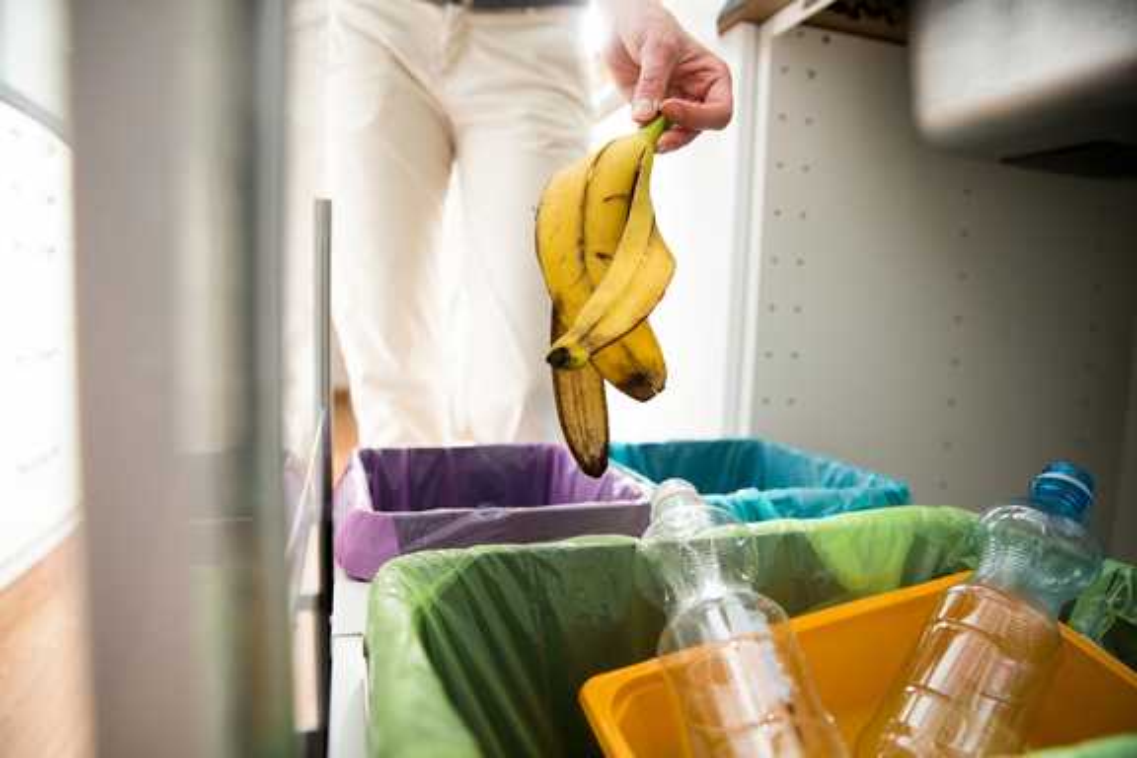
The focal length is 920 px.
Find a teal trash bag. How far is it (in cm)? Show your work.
Position in the image: (760, 478)
Edges: (610, 454), (907, 498)
Apparent size = √((907 - 610)² + (498 - 454)²) = 300 px
Physical size ≈ 27.3 cm
Depth = focal length · physical size / apparent size = 920 · 27.3 / 300 = 83.7 cm
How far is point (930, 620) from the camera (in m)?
0.501
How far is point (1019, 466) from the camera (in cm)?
94.7
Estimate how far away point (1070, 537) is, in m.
0.526
